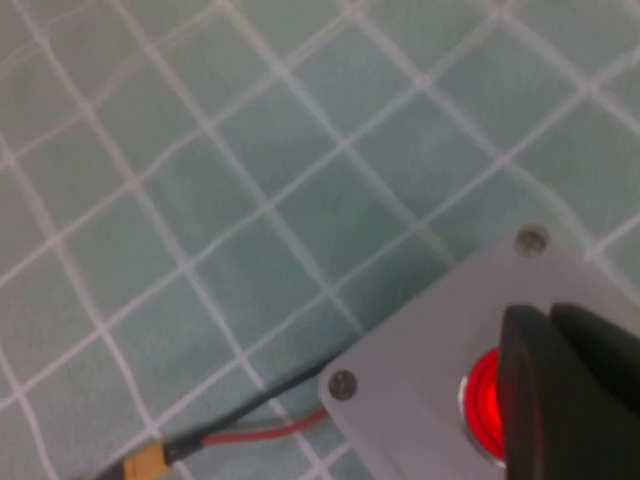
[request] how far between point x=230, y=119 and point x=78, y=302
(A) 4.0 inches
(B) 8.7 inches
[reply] (A) 4.0 inches
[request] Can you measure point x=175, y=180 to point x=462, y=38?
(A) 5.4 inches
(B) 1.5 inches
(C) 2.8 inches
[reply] (A) 5.4 inches
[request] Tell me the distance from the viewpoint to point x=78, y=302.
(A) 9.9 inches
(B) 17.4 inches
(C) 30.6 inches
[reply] (A) 9.9 inches
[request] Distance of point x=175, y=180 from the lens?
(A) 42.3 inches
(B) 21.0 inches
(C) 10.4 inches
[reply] (C) 10.4 inches
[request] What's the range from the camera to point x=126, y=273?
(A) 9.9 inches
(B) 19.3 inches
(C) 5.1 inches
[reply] (A) 9.9 inches
